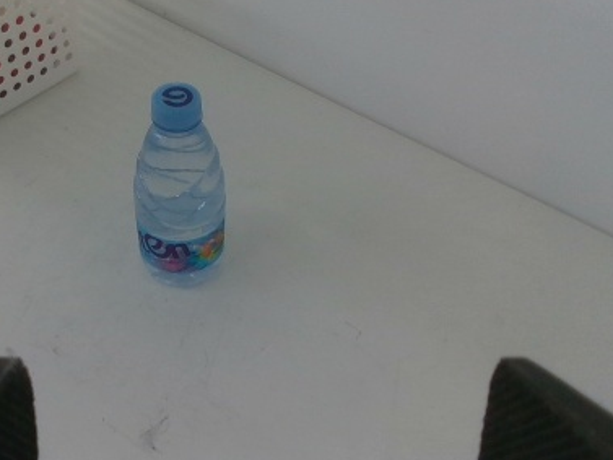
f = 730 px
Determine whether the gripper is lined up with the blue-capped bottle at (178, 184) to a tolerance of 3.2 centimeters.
No.
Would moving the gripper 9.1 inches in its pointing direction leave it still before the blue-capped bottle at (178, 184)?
Yes.
